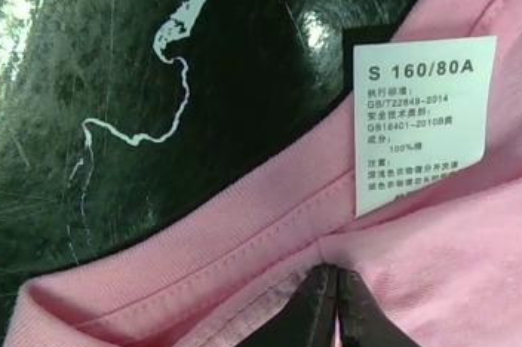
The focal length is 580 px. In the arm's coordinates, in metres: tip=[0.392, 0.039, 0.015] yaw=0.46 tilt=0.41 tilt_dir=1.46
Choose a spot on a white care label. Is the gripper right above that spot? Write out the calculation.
White care label: pixel (421, 91)
Where the gripper would land: (330, 276)
Error right in the image ≈ 0.019 m
Error up in the image ≈ 0.051 m
Image right, in the arm's axes = (cos(yaw), sin(yaw)) = (cos(0.46), sin(0.46)) = (0.896, 0.444)
Image up, in the arm's axes = (-sin(yaw), cos(yaw)) = (-0.444, 0.896)
Move = error right * image right + error up * image up = 0.019 * (0.896, 0.444) + 0.051 * (-0.444, 0.896) = (-0.006, 0.054) m
New position = tip + move = (0.392, 0.039) + (-0.006, 0.054) = (0.386, 0.093) m
Length of the move = sqrt((-0.006)^2 + 0.054^2) = 0.054 m
Lined up (within 0.02 m)? 0.054 >= 0.02, so no
